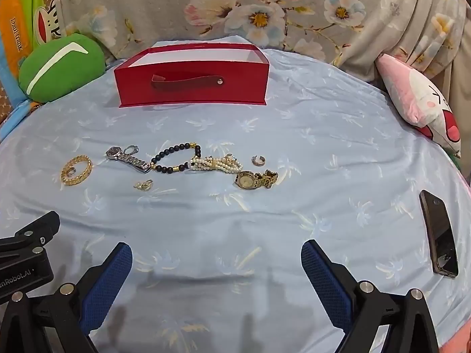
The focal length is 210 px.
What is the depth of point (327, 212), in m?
0.22
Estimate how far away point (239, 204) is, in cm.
23.2
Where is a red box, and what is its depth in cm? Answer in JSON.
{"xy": [195, 72], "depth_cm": 36.1}
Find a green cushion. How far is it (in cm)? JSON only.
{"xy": [60, 65], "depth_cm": 48.4}
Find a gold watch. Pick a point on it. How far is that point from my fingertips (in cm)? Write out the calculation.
Where the fingertips would meet: pixel (219, 243), depth ≈ 12.9 cm
Gold watch: pixel (245, 179), depth ≈ 25.1 cm
Forward = object depth − fingertip depth = 25.1 − 12.9 = 12.2 cm
Right of the fingertips ≈ 3.2 cm
Down from the fingertips ≈ -4.4 cm
Straight-line distance = √(forward² + right² + down²) = √(12.2² + 3.2² + (-4.4)²) = 13.4 cm
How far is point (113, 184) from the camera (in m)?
0.25
